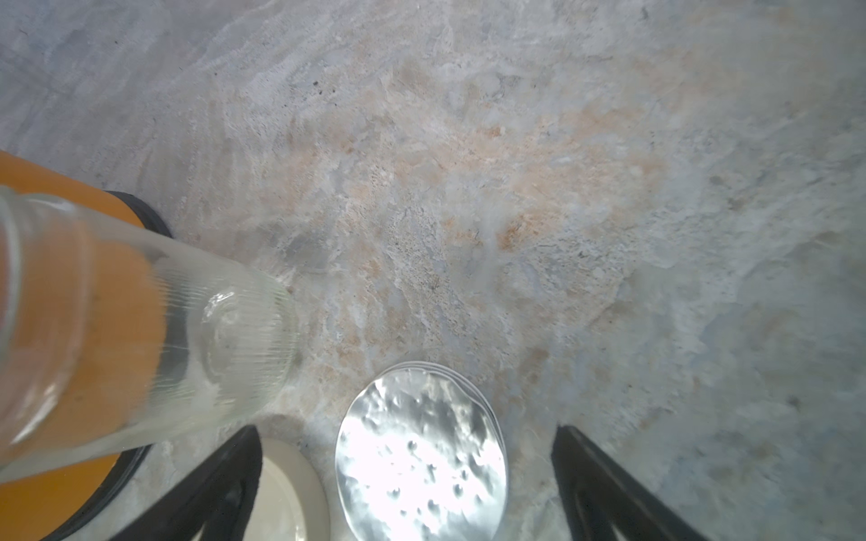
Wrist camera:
From the hand camera, give the translucent grey round lid's vertical offset from the gripper centerline. Answer: 5.2 cm down
Depth to the translucent grey round lid, please. Answer: 14.3 cm
left/right distance from the fingertips to the translucent grey round lid Answer: 0.3 cm right
